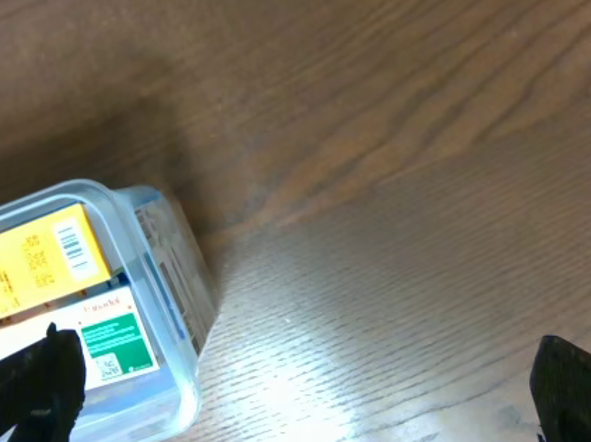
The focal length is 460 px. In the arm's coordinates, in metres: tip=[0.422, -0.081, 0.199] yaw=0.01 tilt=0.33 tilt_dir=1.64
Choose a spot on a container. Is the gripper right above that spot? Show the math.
Container: pixel (140, 409)
Going straight down, the gripper lands at: (314, 225)
Error right in the image ≈ -0.098 m
Error up in the image ≈ -0.098 m
Image right, in the arm's axes = (cos(yaw), sin(yaw)) = (cos(0.01), sin(0.01)) = (1.000, 0.010)
Image up, in the arm's axes = (-sin(yaw), cos(yaw)) = (-0.010, 1.000)
Move = error right × image right + error up × image up = -0.098 × (1.000, 0.010) + (-0.098) × (-0.010, 1.000) = (-0.097, -0.099) m
Target = tip + move = (0.422, -0.081) + (-0.097, -0.099) = (0.325, -0.180) m
Distance to move = √((-0.097)² + (-0.099)²) = 0.139 m
Lined up (within 0.02 m)? 0.139 ≥ 0.02, so no
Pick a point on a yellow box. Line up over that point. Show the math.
Yellow box: pixel (38, 262)
Going straight down, the gripper lands at: (314, 225)
Error right in the image ≈ -0.133 m
Error up in the image ≈ -0.007 m
Image right, in the arm's axes = (cos(yaw), sin(yaw)) = (cos(0.01), sin(0.01)) = (1.000, 0.010)
Image up, in the arm's axes = (-sin(yaw), cos(yaw)) = (-0.010, 1.000)
Move = error right × image right + error up × image up = -0.133 × (1.000, 0.010) + (-0.007) × (-0.010, 1.000) = (-0.133, -0.008) m
Target = tip + move = (0.422, -0.081) + (-0.133, -0.008) = (0.289, -0.089) m
Distance to move = √((-0.133)² + (-0.008)²) = 0.133 m
Lined up before the move (within 0.02 m)? 0.133 ≥ 0.02, so no
